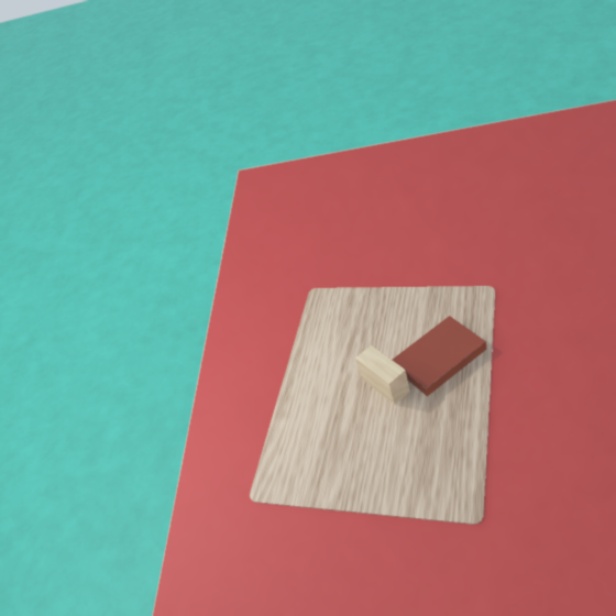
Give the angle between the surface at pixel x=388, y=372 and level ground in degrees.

0°

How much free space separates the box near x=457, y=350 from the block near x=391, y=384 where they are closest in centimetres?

1cm

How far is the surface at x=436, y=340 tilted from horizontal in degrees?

0°

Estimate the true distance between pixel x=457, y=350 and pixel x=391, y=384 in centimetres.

11cm

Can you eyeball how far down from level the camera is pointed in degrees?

45°

